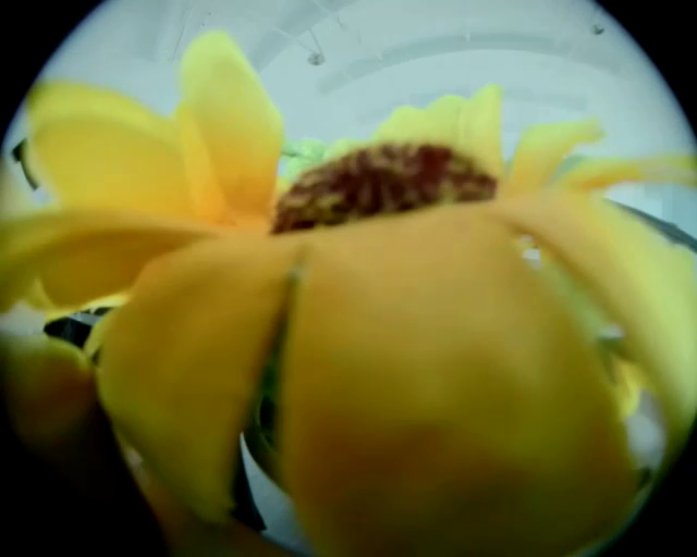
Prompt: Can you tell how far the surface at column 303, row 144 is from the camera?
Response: approximately 226.5 cm

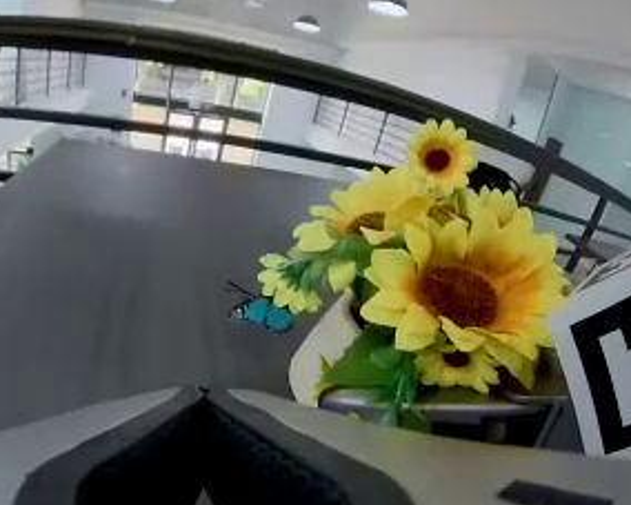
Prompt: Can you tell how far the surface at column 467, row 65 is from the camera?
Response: approximately 471.7 cm

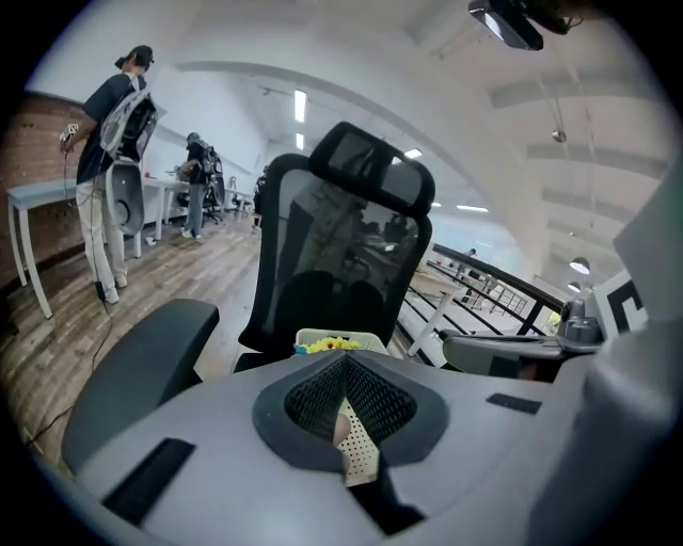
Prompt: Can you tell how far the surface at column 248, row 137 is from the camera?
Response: approximately 308.1 cm

